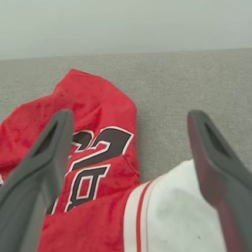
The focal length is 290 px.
Please compare the spot at pixel [180, 117] and the spot at pixel [28, 214] and say which is nearer to the camera. -> The spot at pixel [180, 117] and the spot at pixel [28, 214] differ in depth, and the closer of them is the spot at pixel [28, 214].
So how far away from us is the spot at pixel [90, 160] in this picture? -> The camera sees the spot at pixel [90, 160] at a depth of 26.5 cm.
From the camera, how far is the spot at pixel [161, 44]? -> In camera coordinates, the spot at pixel [161, 44] has a depth of 64.8 cm.
Quick one: the spot at pixel [42, 171] nearer the lens than the spot at pixel [116, 8]? Return a boolean. -> True
In this image, is the spot at pixel [136, 10] over 80 cm away from the camera? Return a boolean. -> False
